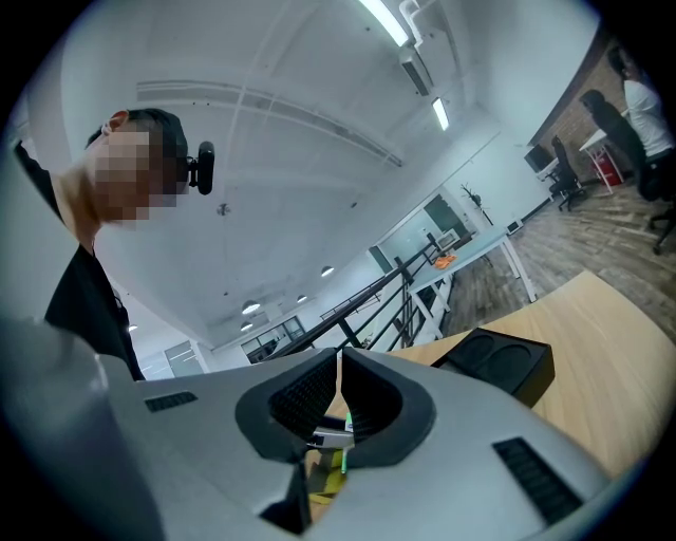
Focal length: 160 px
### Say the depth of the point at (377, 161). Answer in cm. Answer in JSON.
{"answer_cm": 360.1}

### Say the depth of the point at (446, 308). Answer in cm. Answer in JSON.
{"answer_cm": 205.7}

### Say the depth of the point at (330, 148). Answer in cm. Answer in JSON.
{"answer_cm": 257.4}

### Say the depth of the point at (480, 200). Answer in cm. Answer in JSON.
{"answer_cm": 293.0}

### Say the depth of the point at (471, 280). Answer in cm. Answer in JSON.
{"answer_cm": 237.1}

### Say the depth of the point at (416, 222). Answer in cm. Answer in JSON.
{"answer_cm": 538.6}

